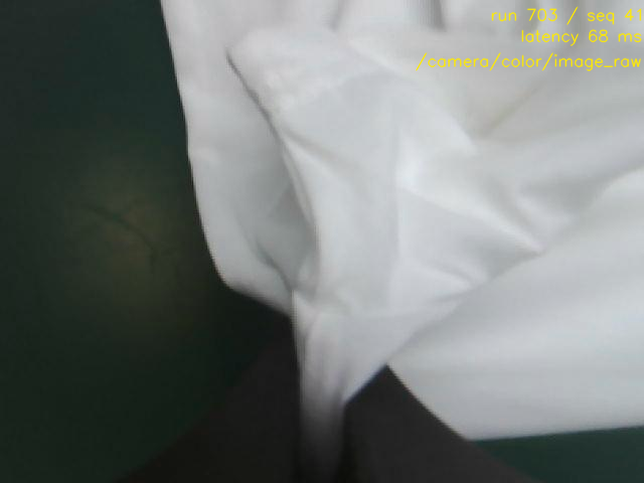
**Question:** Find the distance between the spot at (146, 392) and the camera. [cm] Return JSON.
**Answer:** {"value_cm": 18}

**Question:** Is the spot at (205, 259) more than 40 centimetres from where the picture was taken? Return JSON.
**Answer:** {"value": false}

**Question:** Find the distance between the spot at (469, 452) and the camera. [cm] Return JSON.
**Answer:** {"value_cm": 6}

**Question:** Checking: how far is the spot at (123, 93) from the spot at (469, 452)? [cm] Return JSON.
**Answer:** {"value_cm": 15}

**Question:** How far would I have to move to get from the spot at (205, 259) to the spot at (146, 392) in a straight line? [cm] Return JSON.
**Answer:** {"value_cm": 6}

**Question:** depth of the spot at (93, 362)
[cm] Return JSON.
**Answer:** {"value_cm": 18}

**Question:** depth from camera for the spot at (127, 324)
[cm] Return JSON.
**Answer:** {"value_cm": 18}

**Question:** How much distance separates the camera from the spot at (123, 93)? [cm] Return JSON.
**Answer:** {"value_cm": 16}

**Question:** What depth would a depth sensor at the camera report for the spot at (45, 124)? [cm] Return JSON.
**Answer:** {"value_cm": 16}

